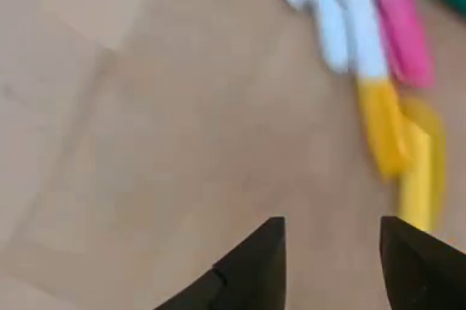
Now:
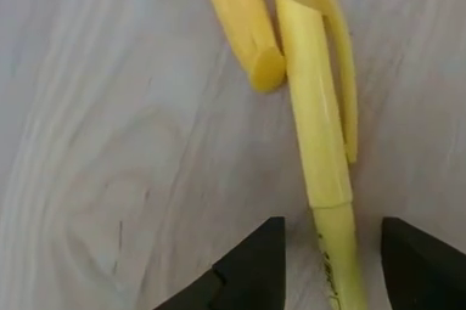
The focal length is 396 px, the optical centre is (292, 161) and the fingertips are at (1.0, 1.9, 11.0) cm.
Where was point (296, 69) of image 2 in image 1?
[411, 168]
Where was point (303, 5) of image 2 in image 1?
[424, 131]
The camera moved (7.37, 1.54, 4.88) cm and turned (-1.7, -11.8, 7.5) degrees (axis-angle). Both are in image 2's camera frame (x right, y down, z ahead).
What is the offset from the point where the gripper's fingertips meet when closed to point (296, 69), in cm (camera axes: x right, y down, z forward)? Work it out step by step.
Same point in image 1: (411, 168)
Lens distortion: small
With the camera's turn undone = (411, 168) rotated by (1.7, 11.8, -7.5) degrees = (506, 134)
Shift in x = 506 - 296 = 210 px
Pixels from centre = 506 - 292 = 214 px
Depth = (focal length · move right - pixels from centre · move ahead) / shift = (396 · 7.37 - 214 · 4.88) / 210 = (2918.52 - 1044.32) / 210 = 1874.2 / 210 = 8.9 cm
Right of the camera = (x - centre x) · depth / focal length = (296 - 292) · 8.9 / 396 = 0.1 cm
Down from the camera = (y - centre y) · depth / focal length = (69 - 161) · 8.9 / 396 = -2.1 cm
Offset = (right, down, depth) - fingertips = (0.1, -2.1, 8.9) - (1.0, 1.9, 11.0) = (-0.9, -4.0, -2.1) cm
Between the fingers? no
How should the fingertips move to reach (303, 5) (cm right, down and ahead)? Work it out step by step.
Same point in image 1: (424, 131)
Lens distortion: small
With the camera's turn undone = (424, 131) rotated by (1.7, 11.8, -7.5) degrees = (517, 91)
Shift in x = 517 - 303 = 214 px
Pixels from centre = 517 - 292 = 225 px
Depth = (focal length · move right - pixels from centre · move ahead) / shift = (396 · 7.37 - 225 · 4.88) / 214 = (2918.52 - 1098) / 214 = 1820.52 / 214 = 8.5 cm
Right of the camera = (x - centre x) · depth / focal length = (303 - 292) · 8.5 / 396 = 0.2 cm
Down from the camera = (y - centre y) · depth / focal length = (5 - 161) · 8.5 / 396 = -3.3 cm
Offset = (right, down, depth) - fingertips = (0.2, -3.3, 8.5) - (1.0, 1.9, 11.0) = (-0.8, -5.2, -2.5) cm
Between the fingers? no
